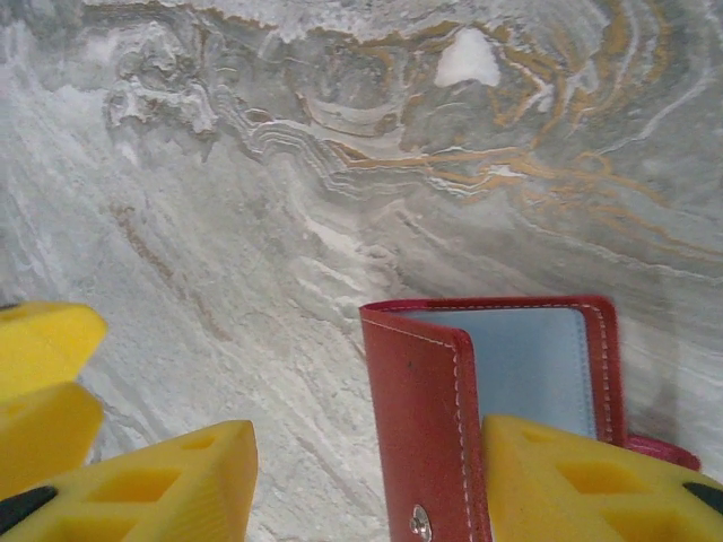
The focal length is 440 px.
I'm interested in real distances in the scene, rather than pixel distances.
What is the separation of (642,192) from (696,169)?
1.2 cm

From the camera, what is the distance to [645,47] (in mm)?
113

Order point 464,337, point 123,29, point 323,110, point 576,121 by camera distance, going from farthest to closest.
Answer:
point 123,29, point 323,110, point 576,121, point 464,337

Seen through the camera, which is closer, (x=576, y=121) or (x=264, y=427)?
(x=576, y=121)

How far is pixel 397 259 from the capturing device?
0.531ft

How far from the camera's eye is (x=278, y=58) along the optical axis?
0.18 m

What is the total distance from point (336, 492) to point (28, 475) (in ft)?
0.39

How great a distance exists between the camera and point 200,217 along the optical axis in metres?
0.22

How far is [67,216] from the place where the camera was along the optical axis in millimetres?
303

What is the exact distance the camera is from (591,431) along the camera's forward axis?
11.8 centimetres

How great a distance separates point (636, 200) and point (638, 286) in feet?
0.08

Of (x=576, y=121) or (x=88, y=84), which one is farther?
(x=88, y=84)

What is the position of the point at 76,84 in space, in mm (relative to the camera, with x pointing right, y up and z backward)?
(-181, 118, -276)

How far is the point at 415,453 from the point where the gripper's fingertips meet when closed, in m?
0.02

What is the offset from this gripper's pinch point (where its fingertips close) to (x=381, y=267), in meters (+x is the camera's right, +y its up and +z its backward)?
(0.006, 0.037, -0.073)

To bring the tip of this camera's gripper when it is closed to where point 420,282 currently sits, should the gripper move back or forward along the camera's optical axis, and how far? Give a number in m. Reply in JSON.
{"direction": "forward", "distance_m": 0.064}

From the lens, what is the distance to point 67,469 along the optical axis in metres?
0.11

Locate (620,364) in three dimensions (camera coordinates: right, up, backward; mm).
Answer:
(72, -26, -122)

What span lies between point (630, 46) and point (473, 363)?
0.10 m

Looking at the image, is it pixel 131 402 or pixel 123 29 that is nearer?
pixel 123 29

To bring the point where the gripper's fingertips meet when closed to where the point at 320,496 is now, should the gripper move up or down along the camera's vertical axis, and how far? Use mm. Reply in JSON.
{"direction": "down", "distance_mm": 66}

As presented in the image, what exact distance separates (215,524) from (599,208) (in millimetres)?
120

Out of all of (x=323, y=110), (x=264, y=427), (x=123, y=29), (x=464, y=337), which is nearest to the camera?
(x=464, y=337)

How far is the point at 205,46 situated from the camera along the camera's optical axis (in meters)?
0.20

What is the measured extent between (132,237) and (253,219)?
0.10 meters

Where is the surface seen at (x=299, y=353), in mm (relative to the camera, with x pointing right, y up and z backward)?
(-28, -36, -195)

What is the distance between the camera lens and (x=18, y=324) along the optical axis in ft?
0.54
